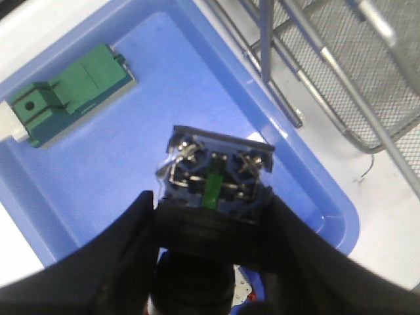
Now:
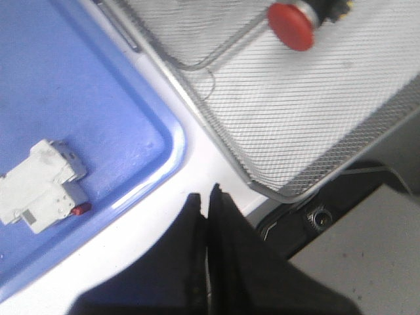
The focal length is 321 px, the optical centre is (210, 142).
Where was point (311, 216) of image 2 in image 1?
hidden
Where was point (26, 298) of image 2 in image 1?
out of view
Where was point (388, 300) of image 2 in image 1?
out of view
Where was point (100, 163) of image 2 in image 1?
hidden
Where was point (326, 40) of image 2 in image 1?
out of view
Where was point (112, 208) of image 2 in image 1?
hidden
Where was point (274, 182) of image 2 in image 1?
out of view
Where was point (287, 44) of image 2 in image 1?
out of view
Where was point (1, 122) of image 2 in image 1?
hidden
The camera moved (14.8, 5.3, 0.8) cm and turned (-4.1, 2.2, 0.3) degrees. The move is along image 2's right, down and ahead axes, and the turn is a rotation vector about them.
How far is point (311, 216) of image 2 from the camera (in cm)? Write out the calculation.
Same point in image 1: hidden, so can't triangulate
Estimated depth ~ 91.6 cm
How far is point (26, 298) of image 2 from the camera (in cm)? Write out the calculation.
Same point in image 1: out of view, so can't triangulate
Estimated depth ~ 31.6 cm
